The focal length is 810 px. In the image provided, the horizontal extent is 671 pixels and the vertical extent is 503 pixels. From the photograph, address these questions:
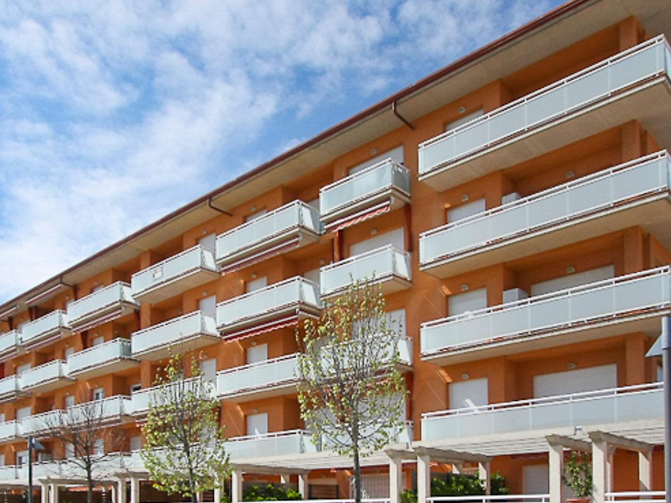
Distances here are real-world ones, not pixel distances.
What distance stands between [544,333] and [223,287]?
15701 millimetres

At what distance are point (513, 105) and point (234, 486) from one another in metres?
13.8

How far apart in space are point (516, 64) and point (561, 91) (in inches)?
97.9

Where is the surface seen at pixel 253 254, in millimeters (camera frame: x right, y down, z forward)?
(-3133, 122, 30826)

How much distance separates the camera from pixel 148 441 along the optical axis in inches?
766

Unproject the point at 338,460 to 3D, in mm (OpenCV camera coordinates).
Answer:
(70, 6271, 23955)

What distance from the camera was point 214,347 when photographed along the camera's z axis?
33.2 meters

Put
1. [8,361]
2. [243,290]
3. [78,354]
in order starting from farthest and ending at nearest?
[8,361], [78,354], [243,290]

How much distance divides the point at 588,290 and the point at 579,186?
269 cm

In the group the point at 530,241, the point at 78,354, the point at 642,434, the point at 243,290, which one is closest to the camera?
the point at 642,434

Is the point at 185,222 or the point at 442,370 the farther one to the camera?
the point at 185,222

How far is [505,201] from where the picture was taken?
24.2m

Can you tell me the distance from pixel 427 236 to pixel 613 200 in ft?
19.1

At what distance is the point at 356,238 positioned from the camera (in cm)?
2844

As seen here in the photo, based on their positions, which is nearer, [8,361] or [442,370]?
[442,370]

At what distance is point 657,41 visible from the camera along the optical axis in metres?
20.2

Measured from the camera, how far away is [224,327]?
30913 mm

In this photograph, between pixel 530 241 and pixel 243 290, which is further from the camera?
pixel 243 290

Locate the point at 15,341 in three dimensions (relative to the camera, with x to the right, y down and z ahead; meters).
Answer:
(-18.80, 5.30, 46.32)

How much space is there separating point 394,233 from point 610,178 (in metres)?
8.18

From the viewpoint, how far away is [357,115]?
89.6ft

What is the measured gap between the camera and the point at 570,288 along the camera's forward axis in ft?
72.8

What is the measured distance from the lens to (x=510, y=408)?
2141 centimetres
